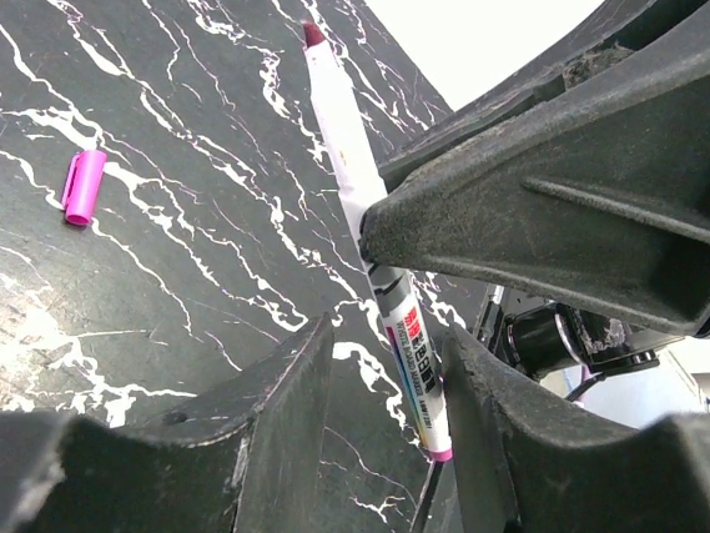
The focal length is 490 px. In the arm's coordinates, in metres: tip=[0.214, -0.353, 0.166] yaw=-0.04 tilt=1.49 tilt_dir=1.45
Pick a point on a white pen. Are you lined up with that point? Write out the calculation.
White pen: at (362, 187)
Going straight down, the gripper lands at: (384, 333)
Offset right in the image ≈ -0.044 m
Offset up in the image ≈ 0.002 m
Image right, in the arm's axes = (cos(yaw), sin(yaw)) = (cos(-0.04), sin(-0.04)) = (0.999, -0.040)
Image up, in the arm's axes = (-sin(yaw), cos(yaw)) = (0.040, 0.999)
Move = offset right × image right + offset up × image up = -0.044 × (0.999, -0.040) + 0.002 × (0.040, 0.999) = (-0.044, 0.004) m
New position = tip + move = (0.214, -0.353) + (-0.044, 0.004) = (0.170, -0.349) m
Length of the move = √((-0.044)² + 0.004²) = 0.044 m
Lined up (within 0.02 m)? 0.044 ≥ 0.02, so no
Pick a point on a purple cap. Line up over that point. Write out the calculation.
Purple cap: at (84, 177)
Going straight down, the gripper lands at: (384, 333)
Offset right in the image ≈ -0.082 m
Offset up in the image ≈ 0.110 m
Image right, in the arm's axes = (cos(yaw), sin(yaw)) = (cos(-0.04), sin(-0.04)) = (0.999, -0.040)
Image up, in the arm's axes = (-sin(yaw), cos(yaw)) = (0.040, 0.999)
Move = offset right × image right + offset up × image up = -0.082 × (0.999, -0.040) + 0.110 × (0.040, 0.999) = (-0.078, 0.113) m
New position = tip + move = (0.214, -0.353) + (-0.078, 0.113) = (0.136, -0.240) m
Length of the move = √((-0.078)² + 0.113²) = 0.137 m
Lined up before moving (within 0.02 m)? 0.137 ≥ 0.02, so no
